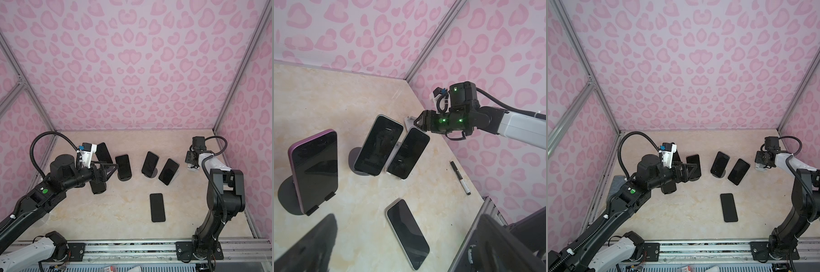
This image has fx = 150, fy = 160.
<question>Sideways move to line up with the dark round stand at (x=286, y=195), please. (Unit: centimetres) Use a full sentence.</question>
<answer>The horizontal offset in the image from the tool tip to the dark round stand at (x=286, y=195) is 23.4 cm left.</answer>
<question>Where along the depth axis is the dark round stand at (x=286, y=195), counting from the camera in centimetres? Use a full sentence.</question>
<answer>Measured from the camera, the dark round stand at (x=286, y=195) is 30.1 cm away.</answer>
